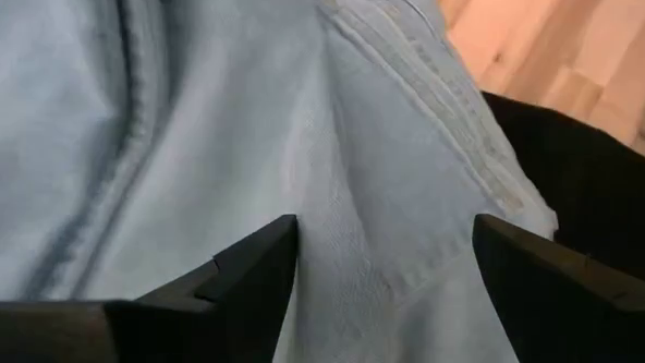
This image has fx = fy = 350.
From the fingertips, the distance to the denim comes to 8.3 cm.
